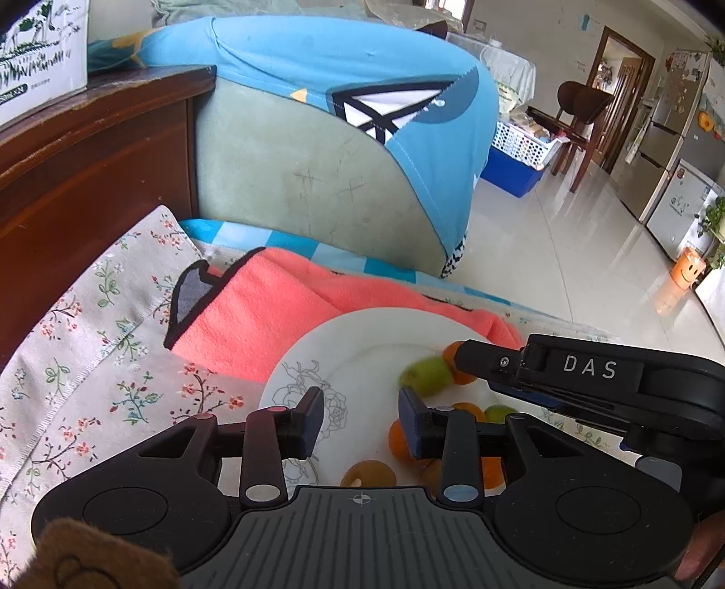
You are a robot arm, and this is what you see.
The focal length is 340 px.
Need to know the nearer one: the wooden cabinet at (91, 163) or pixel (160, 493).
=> pixel (160, 493)
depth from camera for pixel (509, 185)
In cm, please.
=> 151.5
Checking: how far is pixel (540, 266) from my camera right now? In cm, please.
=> 109.0
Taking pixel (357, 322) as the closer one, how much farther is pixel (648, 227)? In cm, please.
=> 177.0
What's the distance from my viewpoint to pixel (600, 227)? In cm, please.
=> 164.2
